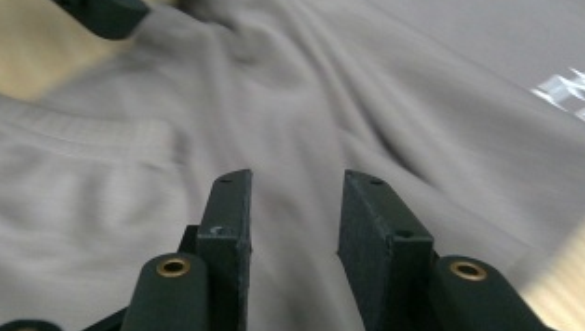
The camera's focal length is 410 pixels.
Check if pixel (492, 253) is closer to camera than pixel (233, 296). -> No
From pixel (256, 28), how far is pixel (19, 276)? -> Approximately 14.9cm
By how much does the camera's distance to pixel (388, 84) exceed its distance to pixel (548, 214)? -> Approximately 2.9cm
camera to pixel (256, 28) distance pls -> Approximately 20.2cm
